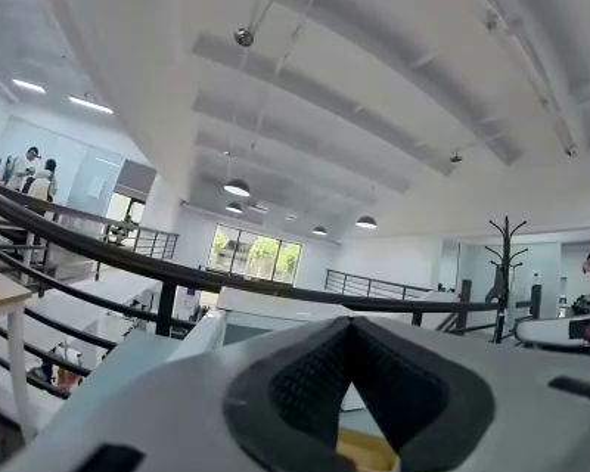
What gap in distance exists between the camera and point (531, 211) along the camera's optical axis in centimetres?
278.6

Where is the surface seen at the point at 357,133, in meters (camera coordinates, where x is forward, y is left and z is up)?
(4.081, -1.204, 2.073)

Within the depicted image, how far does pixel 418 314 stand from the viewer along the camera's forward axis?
4.437ft

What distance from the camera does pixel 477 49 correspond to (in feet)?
5.009

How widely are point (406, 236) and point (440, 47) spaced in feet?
14.518

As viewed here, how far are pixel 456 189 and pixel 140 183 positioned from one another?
7452 millimetres

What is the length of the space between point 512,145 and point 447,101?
1.874 metres

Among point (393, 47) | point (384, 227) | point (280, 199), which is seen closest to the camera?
point (393, 47)

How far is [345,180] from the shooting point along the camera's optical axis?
590.1 centimetres

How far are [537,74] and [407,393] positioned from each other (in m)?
3.415

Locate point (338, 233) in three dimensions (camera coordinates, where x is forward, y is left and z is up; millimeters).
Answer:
(6428, -1252, 55)

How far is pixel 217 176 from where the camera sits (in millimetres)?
6571

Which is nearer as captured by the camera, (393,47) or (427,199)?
(393,47)

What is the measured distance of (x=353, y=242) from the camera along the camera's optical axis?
623.3 cm

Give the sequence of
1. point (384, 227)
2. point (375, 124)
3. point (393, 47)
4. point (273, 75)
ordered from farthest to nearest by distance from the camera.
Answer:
point (384, 227), point (375, 124), point (273, 75), point (393, 47)

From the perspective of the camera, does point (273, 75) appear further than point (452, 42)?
Yes

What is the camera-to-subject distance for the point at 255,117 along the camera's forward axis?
173.71 inches

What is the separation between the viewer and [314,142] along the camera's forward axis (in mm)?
4788

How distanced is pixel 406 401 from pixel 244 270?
6475mm

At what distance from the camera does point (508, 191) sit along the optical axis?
3231 mm

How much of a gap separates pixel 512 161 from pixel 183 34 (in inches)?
252.21

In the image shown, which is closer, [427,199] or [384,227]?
[427,199]

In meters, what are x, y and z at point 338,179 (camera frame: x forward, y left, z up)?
(5.897, -1.160, 1.555)
